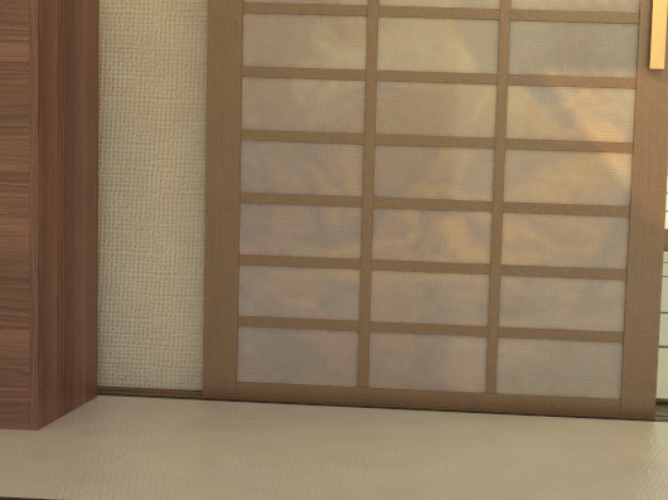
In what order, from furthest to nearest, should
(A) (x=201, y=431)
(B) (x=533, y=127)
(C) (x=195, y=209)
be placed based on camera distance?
1. (C) (x=195, y=209)
2. (B) (x=533, y=127)
3. (A) (x=201, y=431)

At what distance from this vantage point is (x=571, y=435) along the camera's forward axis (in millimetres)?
2914

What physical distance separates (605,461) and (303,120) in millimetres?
1292

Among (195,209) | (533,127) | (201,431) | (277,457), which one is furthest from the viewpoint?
(195,209)

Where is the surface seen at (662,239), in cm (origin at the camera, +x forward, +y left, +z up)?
(308, -93, 3)

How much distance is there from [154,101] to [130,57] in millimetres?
147

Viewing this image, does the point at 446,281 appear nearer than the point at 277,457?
No

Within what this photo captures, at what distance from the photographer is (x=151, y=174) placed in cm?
343

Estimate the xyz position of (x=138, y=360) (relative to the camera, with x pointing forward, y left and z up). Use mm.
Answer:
(3483, 591, -338)

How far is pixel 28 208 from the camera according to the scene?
9.43 ft

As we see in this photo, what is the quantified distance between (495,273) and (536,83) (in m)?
0.55

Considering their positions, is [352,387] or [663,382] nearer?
[352,387]

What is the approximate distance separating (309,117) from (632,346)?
3.72ft

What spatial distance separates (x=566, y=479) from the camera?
2.51 metres

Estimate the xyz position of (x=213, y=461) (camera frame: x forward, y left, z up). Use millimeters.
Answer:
(2647, 277, -493)

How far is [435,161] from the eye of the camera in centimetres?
318

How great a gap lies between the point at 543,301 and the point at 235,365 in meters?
0.92

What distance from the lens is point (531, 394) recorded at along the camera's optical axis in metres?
3.19

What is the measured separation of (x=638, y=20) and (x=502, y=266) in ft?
2.58

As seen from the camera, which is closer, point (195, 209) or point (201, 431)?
point (201, 431)

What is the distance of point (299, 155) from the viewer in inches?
128

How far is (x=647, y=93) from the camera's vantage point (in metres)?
3.05

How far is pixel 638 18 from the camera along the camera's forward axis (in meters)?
3.05
